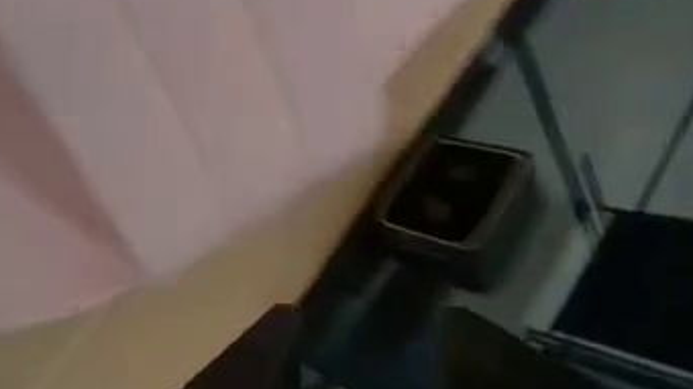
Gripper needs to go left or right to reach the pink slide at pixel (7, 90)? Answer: left
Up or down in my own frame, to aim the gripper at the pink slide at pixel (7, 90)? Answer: up
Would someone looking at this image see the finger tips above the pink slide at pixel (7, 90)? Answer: no
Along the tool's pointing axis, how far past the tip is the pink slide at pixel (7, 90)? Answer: 70 mm
